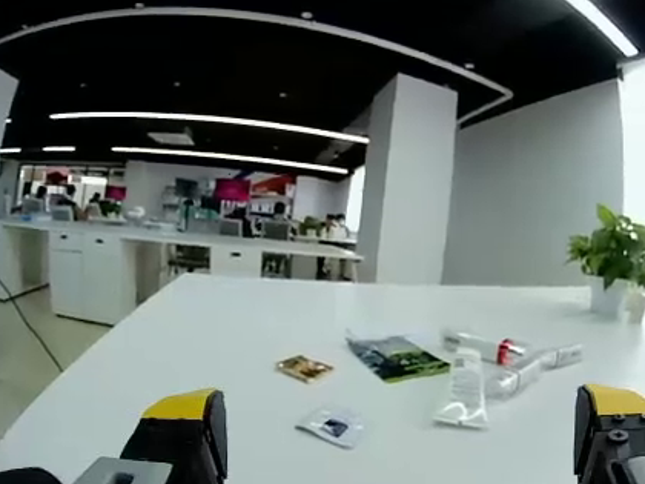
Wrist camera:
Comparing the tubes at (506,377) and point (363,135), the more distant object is point (363,135).
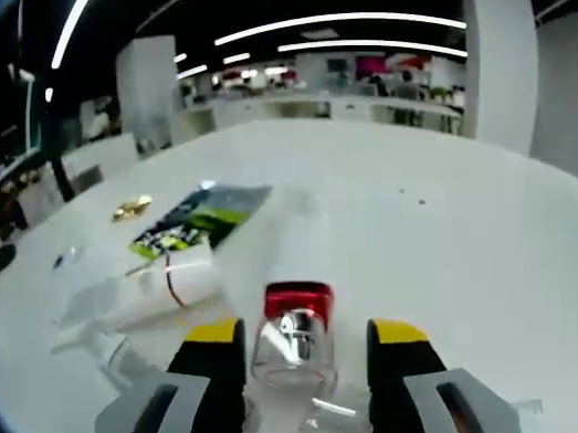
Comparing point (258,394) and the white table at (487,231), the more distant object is the white table at (487,231).
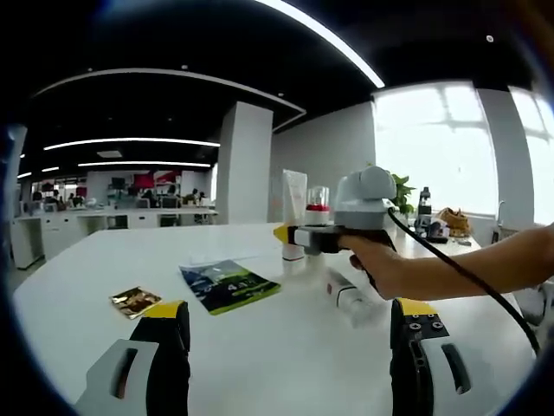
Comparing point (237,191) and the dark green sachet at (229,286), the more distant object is point (237,191).
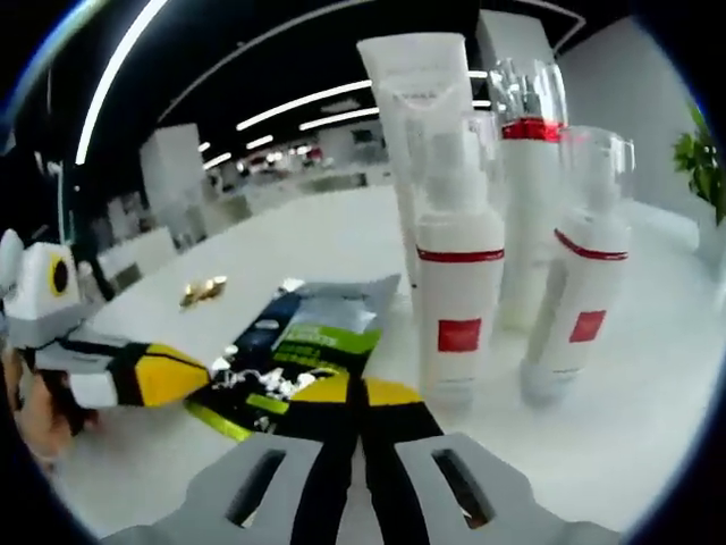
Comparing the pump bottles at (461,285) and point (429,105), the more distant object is point (429,105).
